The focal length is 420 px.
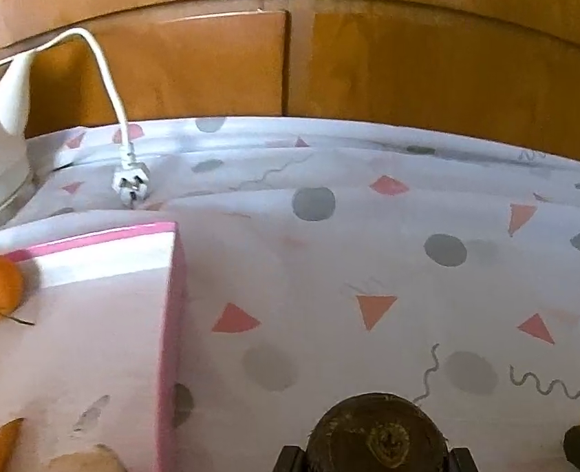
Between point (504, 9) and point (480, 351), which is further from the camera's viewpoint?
point (504, 9)

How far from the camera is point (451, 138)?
1.373 feet

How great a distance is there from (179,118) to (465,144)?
0.294 m

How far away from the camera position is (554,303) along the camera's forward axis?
240mm

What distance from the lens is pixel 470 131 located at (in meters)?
0.428

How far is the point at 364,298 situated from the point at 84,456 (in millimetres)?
171

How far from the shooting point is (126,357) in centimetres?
19.5

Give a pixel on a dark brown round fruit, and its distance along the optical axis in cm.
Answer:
[376, 462], 9.3 cm

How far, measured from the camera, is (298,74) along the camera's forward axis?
1.375 feet

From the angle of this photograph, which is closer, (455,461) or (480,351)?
(455,461)

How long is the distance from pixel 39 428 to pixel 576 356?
0.966 ft

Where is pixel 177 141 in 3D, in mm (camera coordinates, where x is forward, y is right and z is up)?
(416, -116, 100)

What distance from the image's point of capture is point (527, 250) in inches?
11.30

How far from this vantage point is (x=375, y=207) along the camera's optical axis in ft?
0.988

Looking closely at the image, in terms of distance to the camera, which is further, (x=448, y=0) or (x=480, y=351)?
(x=448, y=0)

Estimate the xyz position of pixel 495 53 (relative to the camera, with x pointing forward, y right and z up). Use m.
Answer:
(0.380, 0.198, 0.206)

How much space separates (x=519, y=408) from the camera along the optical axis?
17.1 centimetres

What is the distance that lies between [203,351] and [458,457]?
0.140 metres
